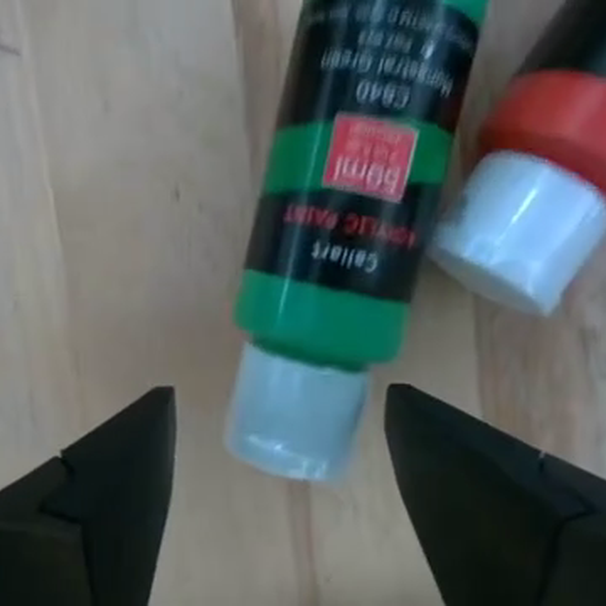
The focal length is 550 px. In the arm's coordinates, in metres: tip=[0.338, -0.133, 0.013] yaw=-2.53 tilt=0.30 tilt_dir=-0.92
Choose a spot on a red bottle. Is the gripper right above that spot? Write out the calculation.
Red bottle: at (601, 110)
Where the gripper would land: (277, 403)
Offset right in the picture: about 0.053 m
Offset up in the picture: about 0.053 m
Picture right, in the arm's axes = (cos(yaw), sin(yaw)) = (cos(-2.53), sin(-2.53)) = (-0.819, -0.574)
Picture up, in the arm's axes = (-sin(yaw), cos(yaw)) = (0.574, -0.819)
Move = offset right * picture right + offset up * picture up = 0.053 * (-0.819, -0.574) + 0.053 * (0.574, -0.819) = (-0.013, -0.074) m
Goal = tip + move = (0.338, -0.133) + (-0.013, -0.074) = (0.325, -0.207) m
Length of the move = sqrt((-0.013)^2 + (-0.074)^2) = 0.075 m
Lined up (within 0.02 m)? 0.075 >= 0.02, so no
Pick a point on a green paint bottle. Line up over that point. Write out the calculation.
Green paint bottle: at (349, 236)
Where the gripper would land: (277, 403)
Offset right in the picture: about 0.012 m
Offset up in the picture: about 0.032 m
Picture right, in the arm's axes = (cos(yaw), sin(yaw)) = (cos(-2.53), sin(-2.53)) = (-0.819, -0.574)
Picture up, in the arm's axes = (-sin(yaw), cos(yaw)) = (0.574, -0.819)
Move = offset right * picture right + offset up * picture up = 0.012 * (-0.819, -0.574) + 0.032 * (0.574, -0.819) = (0.009, -0.033) m
Goal = tip + move = (0.338, -0.133) + (0.009, -0.033) = (0.347, -0.166) m
Length of the move = sqrt(0.009^2 + (-0.033)^2) = 0.034 m
Lined up already (within 0.02 m)? 0.034 >= 0.02, so no
